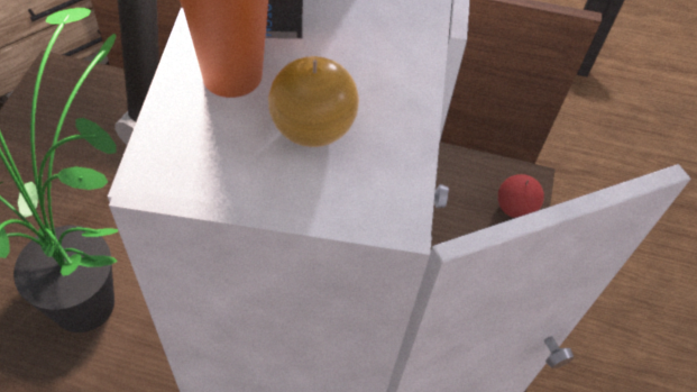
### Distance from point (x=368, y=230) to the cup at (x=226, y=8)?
6.9 in

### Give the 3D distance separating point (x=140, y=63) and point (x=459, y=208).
20.8 in

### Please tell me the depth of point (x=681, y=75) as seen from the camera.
93.9 in

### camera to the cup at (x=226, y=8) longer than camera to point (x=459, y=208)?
nope

